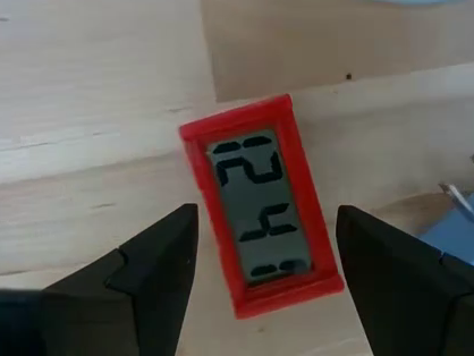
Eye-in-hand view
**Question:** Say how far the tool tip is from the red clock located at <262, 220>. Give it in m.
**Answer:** 0.005 m.

